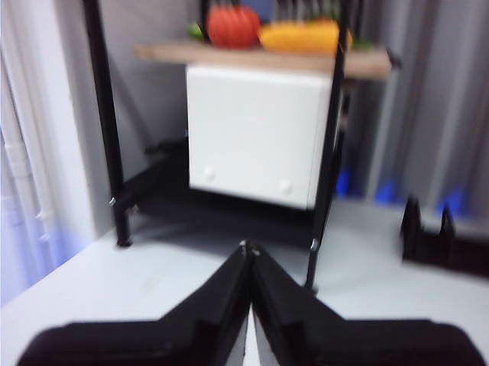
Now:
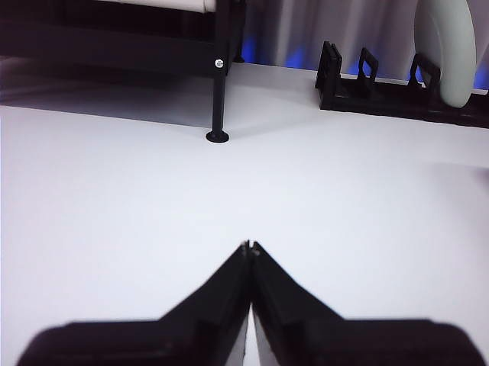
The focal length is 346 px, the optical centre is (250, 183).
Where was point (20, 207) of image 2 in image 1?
hidden
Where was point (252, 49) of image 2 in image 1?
[345, 188]
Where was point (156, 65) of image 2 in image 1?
[270, 238]
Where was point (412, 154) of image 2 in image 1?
[483, 325]
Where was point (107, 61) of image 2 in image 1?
[237, 232]
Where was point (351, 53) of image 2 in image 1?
[438, 199]
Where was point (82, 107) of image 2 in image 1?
[213, 247]
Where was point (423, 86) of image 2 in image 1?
out of view
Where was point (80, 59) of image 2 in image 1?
[220, 229]
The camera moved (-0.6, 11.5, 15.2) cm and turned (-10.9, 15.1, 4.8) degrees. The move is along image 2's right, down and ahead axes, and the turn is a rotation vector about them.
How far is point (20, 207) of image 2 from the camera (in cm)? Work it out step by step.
Same point in image 1: hidden, so can't triangulate
Estimated depth ≈ 29.9 cm
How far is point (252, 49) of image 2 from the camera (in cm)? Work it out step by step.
Same point in image 1: (345, 188)
Lens distortion: small
With the camera's turn undone = (345, 188) rotated by (10.9, -15.1, -4.8) degrees = (249, 118)
Parallax in y = 118 - 49 = 69 px
Pixels from centre = 118 - 183 = -65 px
Depth = (focal length * move down - pixels from centre * move ahead) / parallax = (346 * 11.5 - (-65) * 15.2) / 69 = (3979 - (-988)) / 69 = 4967 / 69 = 72.0 cm
